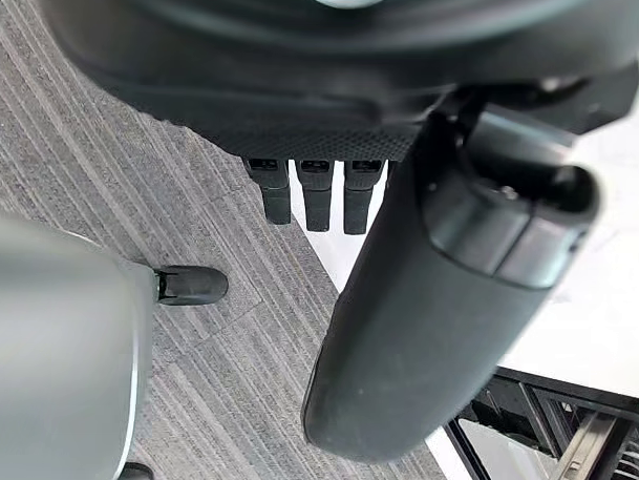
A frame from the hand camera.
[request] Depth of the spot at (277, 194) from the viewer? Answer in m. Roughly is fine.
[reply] 0.15 metres
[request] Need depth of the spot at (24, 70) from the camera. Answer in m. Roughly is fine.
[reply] 0.52 metres
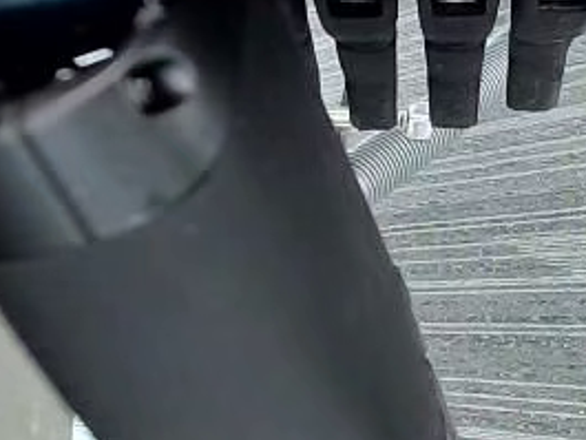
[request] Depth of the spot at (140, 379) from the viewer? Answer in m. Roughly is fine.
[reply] 0.06 metres
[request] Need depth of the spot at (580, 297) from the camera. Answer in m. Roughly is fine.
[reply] 0.62 metres
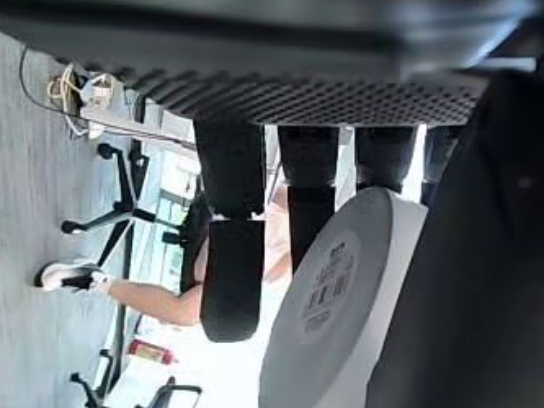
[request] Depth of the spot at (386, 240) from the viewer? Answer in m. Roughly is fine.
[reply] 0.10 metres
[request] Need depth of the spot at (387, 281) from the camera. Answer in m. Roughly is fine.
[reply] 0.09 metres
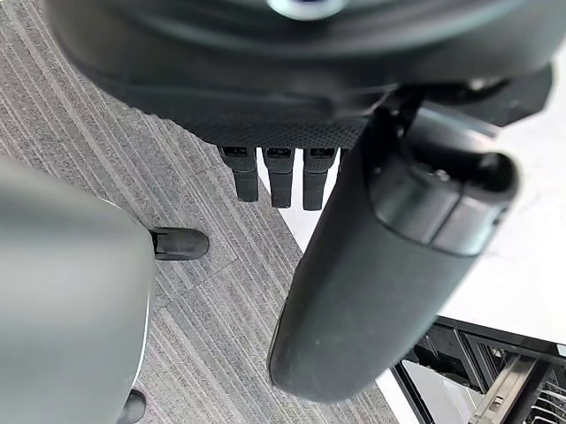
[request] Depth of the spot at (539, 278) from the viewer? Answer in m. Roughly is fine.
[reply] 0.26 metres
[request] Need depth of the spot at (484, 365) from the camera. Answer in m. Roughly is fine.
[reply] 0.38 metres
